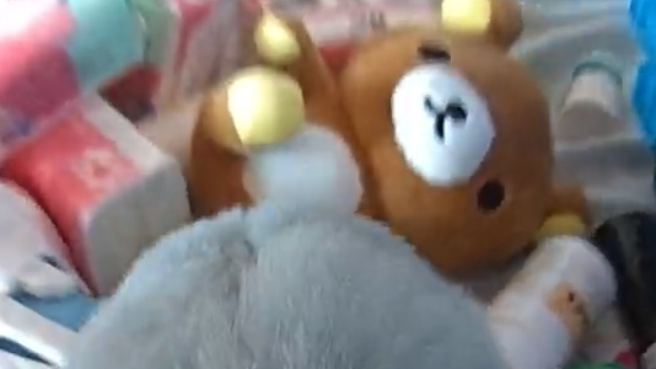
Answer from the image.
<question>Would a small pan to the right move the white muzzle closer to the edge of the picture?</question>
<answer>No.</answer>
<question>Suppose a calibration error shifted a marker from the white-capped bottle at 553,308 to the white muzzle. In which direction is the shift, right or left?</question>
<answer>Left.</answer>
<question>Would a person facing the camera need to reach to their left to get the white-capped bottle at 553,308?</question>
<answer>Yes.</answer>
